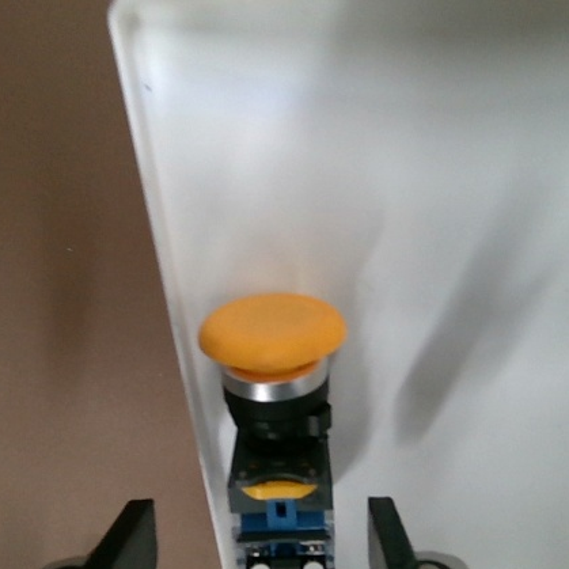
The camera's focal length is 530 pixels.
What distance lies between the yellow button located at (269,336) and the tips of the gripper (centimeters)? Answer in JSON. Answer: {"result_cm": 6.1}
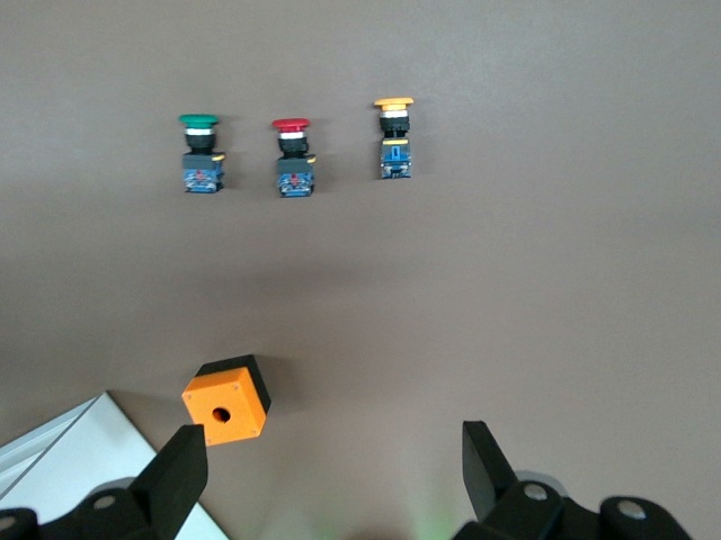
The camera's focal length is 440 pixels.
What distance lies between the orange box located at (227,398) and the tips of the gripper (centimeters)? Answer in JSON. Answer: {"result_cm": 37.8}
